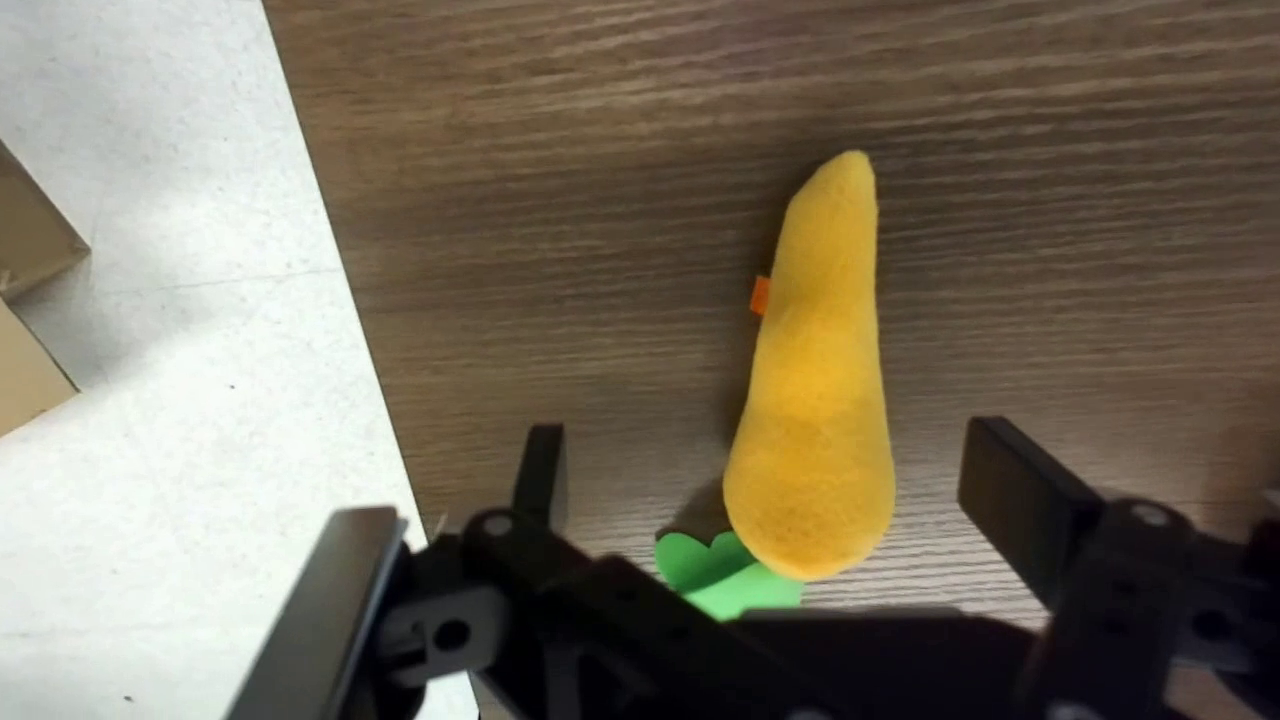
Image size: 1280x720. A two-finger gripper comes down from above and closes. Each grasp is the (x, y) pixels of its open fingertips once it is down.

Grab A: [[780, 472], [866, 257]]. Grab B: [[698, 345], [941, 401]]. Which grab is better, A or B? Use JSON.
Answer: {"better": "B", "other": "too_narrow"}

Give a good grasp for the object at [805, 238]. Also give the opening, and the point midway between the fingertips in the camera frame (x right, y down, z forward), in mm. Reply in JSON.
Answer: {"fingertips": [[705, 343], [924, 351]], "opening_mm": 54, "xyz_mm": [43, -4, 186]}

